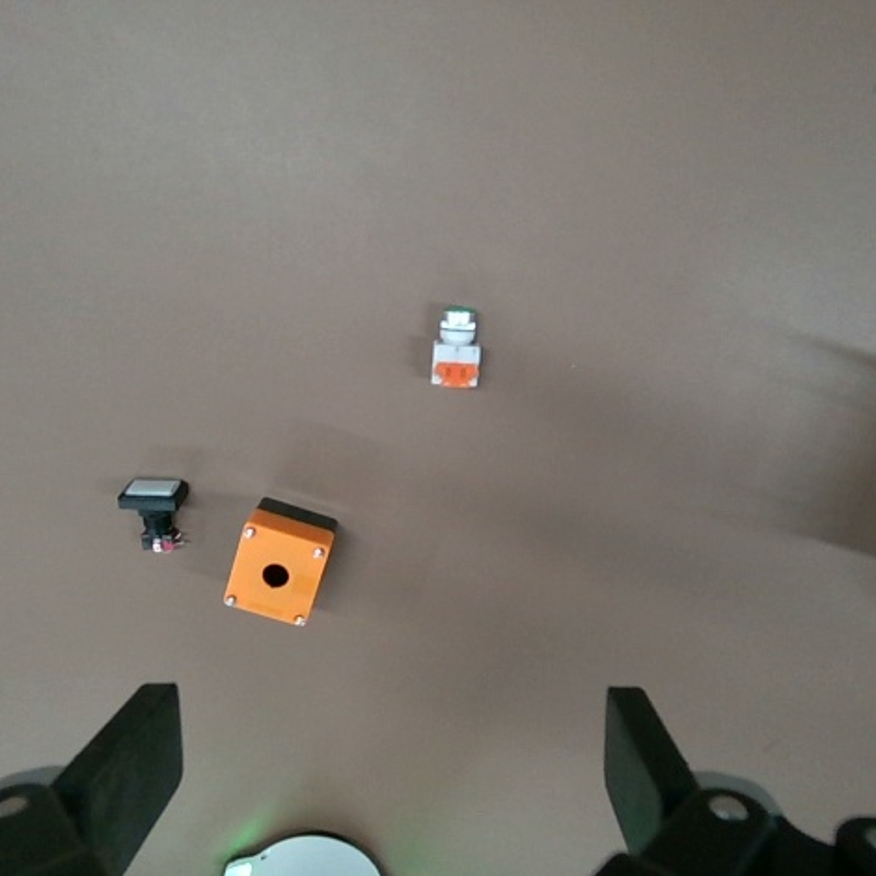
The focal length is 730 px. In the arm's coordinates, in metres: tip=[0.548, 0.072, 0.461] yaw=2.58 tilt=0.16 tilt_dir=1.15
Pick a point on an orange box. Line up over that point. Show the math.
Orange box: pixel (286, 548)
Where the gripper would land: (413, 396)
Error right in the image ≈ -0.106 m
Error up in the image ≈ -0.114 m
Image right, in the arm's axes = (cos(yaw), sin(yaw)) = (cos(2.58), sin(2.58)) = (-0.846, 0.533)
Image up, in the arm's axes = (-sin(yaw), cos(yaw)) = (-0.533, -0.846)
Move = error right × image right + error up × image up = -0.106 × (-0.846, 0.533) + (-0.114) × (-0.533, -0.846) = (0.150, 0.040) m
Target = tip + move = (0.548, 0.072) + (0.150, 0.040) = (0.698, 0.112) m
Distance to move = √(0.150² + 0.040²) = 0.155 m
Lined up to begin with (within 0.02 m)? 0.155 ≥ 0.02, so no
